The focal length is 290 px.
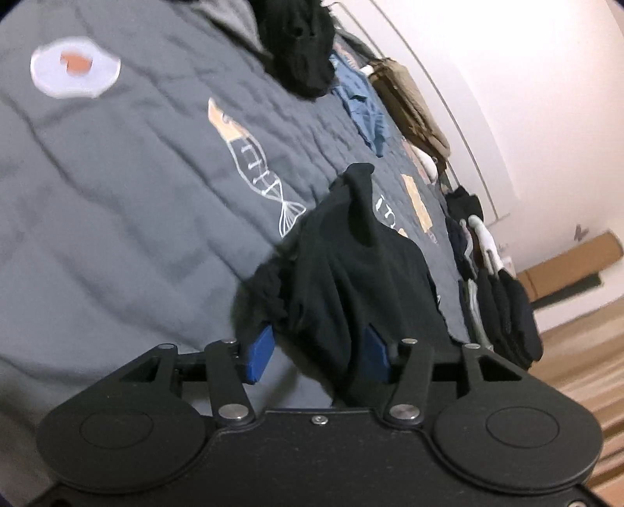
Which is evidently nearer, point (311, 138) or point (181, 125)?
point (181, 125)

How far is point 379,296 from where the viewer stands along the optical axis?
22.2 cm

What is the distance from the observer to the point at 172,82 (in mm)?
183

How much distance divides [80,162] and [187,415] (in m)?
0.14

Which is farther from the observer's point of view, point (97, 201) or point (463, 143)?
point (463, 143)

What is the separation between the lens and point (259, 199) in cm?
23.1

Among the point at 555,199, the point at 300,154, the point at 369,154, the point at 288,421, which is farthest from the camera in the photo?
the point at 555,199

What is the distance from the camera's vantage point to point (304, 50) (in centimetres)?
33.3

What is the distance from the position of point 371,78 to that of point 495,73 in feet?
2.77

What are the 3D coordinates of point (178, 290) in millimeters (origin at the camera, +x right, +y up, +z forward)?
(-76, -18, 142)

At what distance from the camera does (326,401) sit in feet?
0.66

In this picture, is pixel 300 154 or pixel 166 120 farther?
pixel 300 154

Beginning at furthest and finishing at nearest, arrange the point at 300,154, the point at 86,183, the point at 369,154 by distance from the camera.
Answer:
the point at 369,154 → the point at 300,154 → the point at 86,183

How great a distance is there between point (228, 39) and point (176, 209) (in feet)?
0.91

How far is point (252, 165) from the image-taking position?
236 millimetres

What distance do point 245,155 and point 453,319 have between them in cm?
65.1

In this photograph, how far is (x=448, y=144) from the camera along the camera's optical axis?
1.43 meters

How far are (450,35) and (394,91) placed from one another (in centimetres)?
63.5

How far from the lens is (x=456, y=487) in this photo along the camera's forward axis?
36mm

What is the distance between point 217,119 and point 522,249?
2.32 m

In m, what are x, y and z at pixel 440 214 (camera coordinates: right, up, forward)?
(0.564, 0.194, 1.270)

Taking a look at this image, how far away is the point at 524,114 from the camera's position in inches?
52.68

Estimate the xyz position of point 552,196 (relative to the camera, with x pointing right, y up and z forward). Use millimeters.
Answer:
(1684, 433, 1571)
